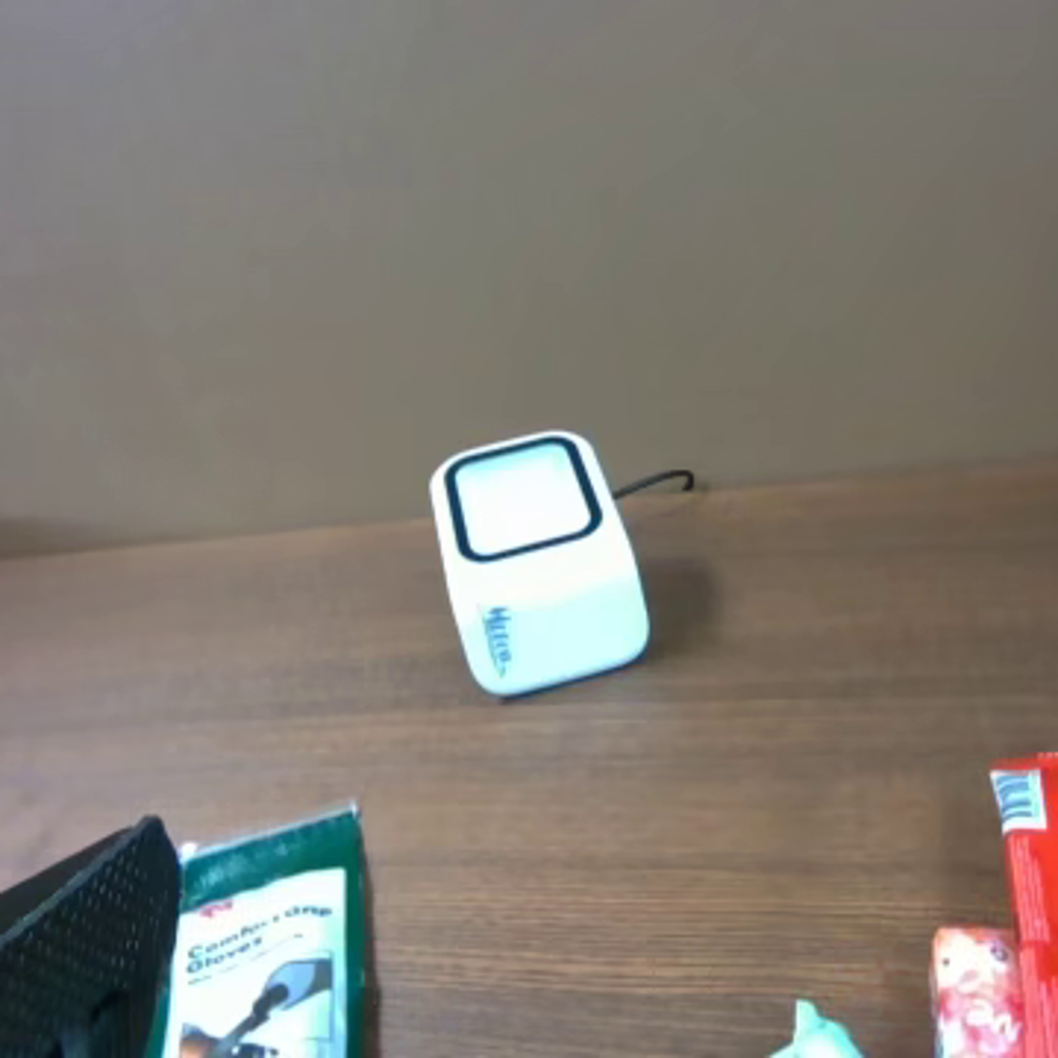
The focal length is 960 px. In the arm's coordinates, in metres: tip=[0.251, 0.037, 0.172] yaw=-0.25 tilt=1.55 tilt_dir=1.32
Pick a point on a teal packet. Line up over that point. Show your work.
Teal packet: pixel (265, 997)
Where the gripper would land: below the picture
Offset right in the picture ≈ -0.158 m
Offset up in the picture ≈ 0.147 m
Picture right, in the arm's axes = (cos(yaw), sin(yaw)) = (cos(-0.25), sin(-0.25)) = (0.969, -0.247)
Picture up, in the arm's axes = (-sin(yaw), cos(yaw)) = (0.247, 0.969)
Move = offset right * picture right + offset up * picture up = -0.158 * (0.969, -0.247) + 0.147 * (0.247, 0.969) = (-0.117, 0.181) m
New position = tip + move = (0.251, 0.037) + (-0.117, 0.181) = (0.134, 0.218) m
Length of the move = sqrt((-0.117)^2 + 0.181^2) = 0.216 m
Lined up before the move (within 0.02 m)? 0.216 >= 0.02, so no
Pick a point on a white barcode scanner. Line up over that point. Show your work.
White barcode scanner: pixel (533, 533)
Where the gripper would land: below the picture
Offset right in the picture ≈ -0.074 m
Offset up in the picture ≈ 0.349 m
Picture right, in the arm's axes = (cos(yaw), sin(yaw)) = (cos(-0.25), sin(-0.25)) = (0.969, -0.247)
Picture up, in the arm's axes = (-sin(yaw), cos(yaw)) = (0.247, 0.969)
Move = offset right * picture right + offset up * picture up = -0.074 * (0.969, -0.247) + 0.349 * (0.247, 0.969) = (0.014, 0.356) m
New position = tip + move = (0.251, 0.037) + (0.014, 0.356) = (0.265, 0.393) m
Length of the move = sqrt(0.014^2 + 0.356^2) = 0.356 m
Lined up before the move (within 0.02 m)? 0.356 >= 0.02, so no
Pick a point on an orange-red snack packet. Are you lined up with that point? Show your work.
Orange-red snack packet: pixel (1047, 792)
Where the gripper would land: below the picture
Offset right in the picture ≈ 0.104 m
Offset up in the picture ≈ 0.163 m
Picture right, in the arm's axes = (cos(yaw), sin(yaw)) = (cos(-0.25), sin(-0.25)) = (0.969, -0.247)
Picture up, in the arm's axes = (-sin(yaw), cos(yaw)) = (0.247, 0.969)
Move = offset right * picture right + offset up * picture up = 0.104 * (0.969, -0.247) + 0.163 * (0.247, 0.969) = (0.141, 0.132) m
New position = tip + move = (0.251, 0.037) + (0.141, 0.132) = (0.392, 0.169) m
Length of the move = sqrt(0.141^2 + 0.132^2) = 0.193 m
Lined up (within 0.02 m)? 0.193 >= 0.02, so no
